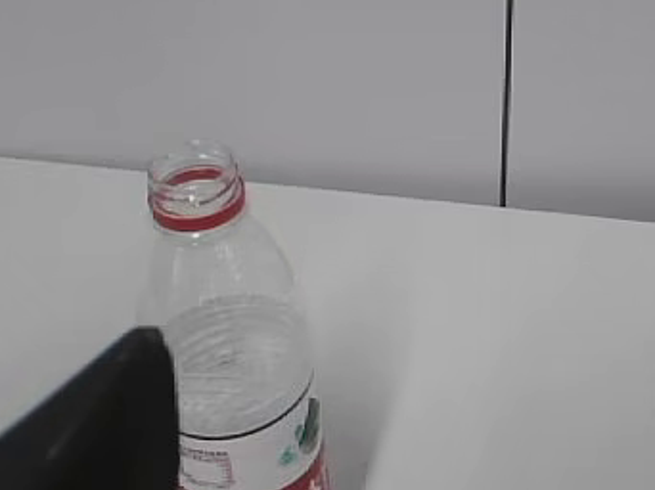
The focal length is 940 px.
farther from camera: the point at (43, 458) than the point at (286, 278)? -> No.
farther from camera: the point at (131, 75) than the point at (397, 489)? -> Yes.
farther from camera: the point at (305, 182) than the point at (562, 454)? -> Yes.
